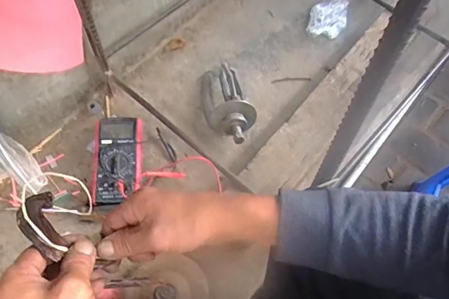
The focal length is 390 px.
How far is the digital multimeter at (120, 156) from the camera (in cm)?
76.8
